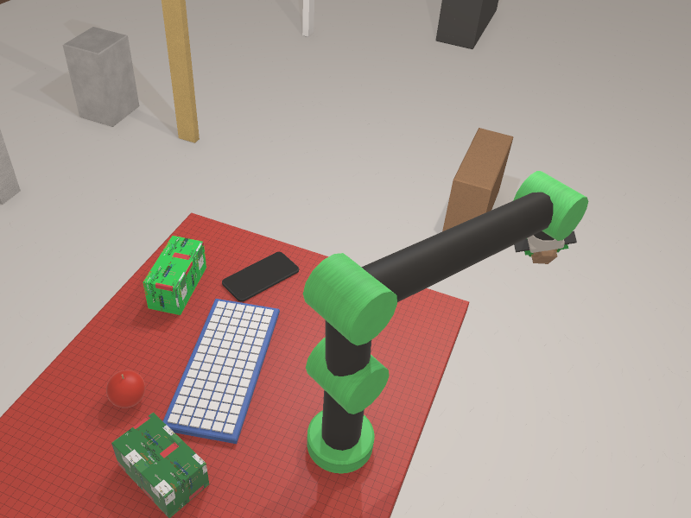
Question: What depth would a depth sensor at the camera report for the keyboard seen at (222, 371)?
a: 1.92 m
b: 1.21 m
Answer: b: 1.21 m

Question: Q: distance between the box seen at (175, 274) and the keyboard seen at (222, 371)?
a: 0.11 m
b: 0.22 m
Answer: b: 0.22 m

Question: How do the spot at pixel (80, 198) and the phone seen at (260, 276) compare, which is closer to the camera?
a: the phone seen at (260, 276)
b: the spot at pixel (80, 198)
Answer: a: the phone seen at (260, 276)

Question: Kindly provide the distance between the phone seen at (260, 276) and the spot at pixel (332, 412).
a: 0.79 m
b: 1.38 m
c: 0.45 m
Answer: c: 0.45 m

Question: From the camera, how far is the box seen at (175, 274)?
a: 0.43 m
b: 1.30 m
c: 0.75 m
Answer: b: 1.30 m

